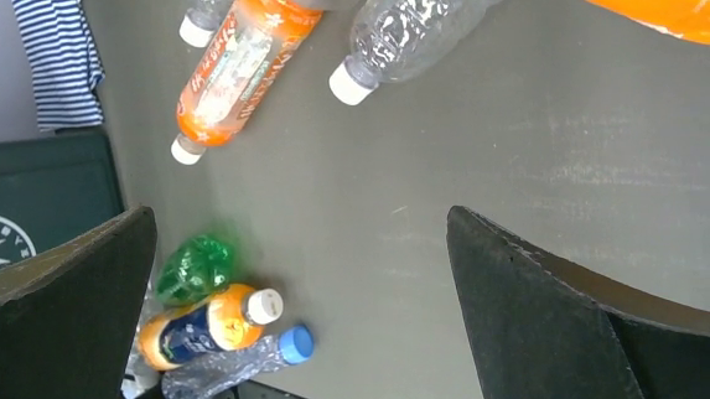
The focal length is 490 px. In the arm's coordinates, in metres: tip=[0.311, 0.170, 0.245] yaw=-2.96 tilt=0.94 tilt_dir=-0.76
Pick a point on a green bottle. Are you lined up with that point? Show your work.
Green bottle: pixel (202, 269)
Where the gripper would land if it went straight down: (515, 139)
Offset right in the picture: about -0.281 m
Offset up in the picture: about -0.155 m
Picture right, in the arm's axes = (cos(yaw), sin(yaw)) = (cos(-2.96), sin(-2.96)) = (-0.984, -0.181)
Picture up, in the arm's axes = (-sin(yaw), cos(yaw)) = (0.181, -0.984)
Move = offset right * picture right + offset up * picture up = -0.281 * (-0.984, -0.181) + (-0.155) * (0.181, -0.984) = (0.248, 0.203) m
Target = tip + move = (0.311, 0.170) + (0.248, 0.203) = (0.559, 0.373) m
Length of the move = sqrt(0.248^2 + 0.203^2) = 0.320 m
Lined up (within 0.02 m)? 0.320 >= 0.02, so no
